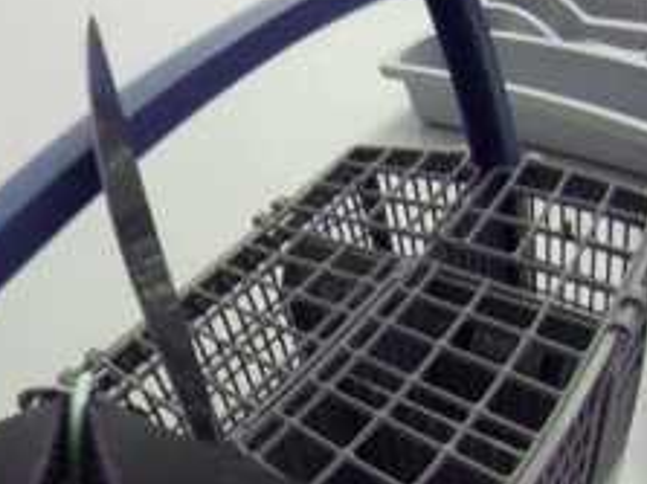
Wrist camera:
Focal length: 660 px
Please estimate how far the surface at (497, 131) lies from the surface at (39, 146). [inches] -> 20.7
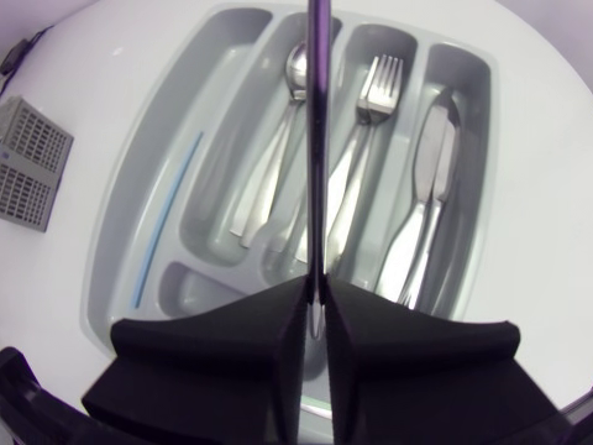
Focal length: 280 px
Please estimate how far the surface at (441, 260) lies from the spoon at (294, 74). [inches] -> 7.8
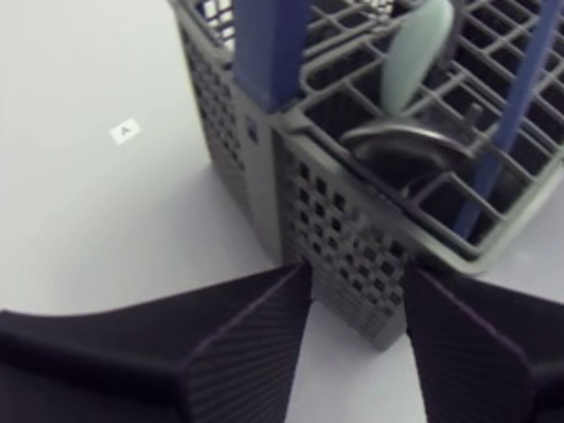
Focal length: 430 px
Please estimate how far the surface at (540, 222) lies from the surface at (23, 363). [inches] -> 10.1
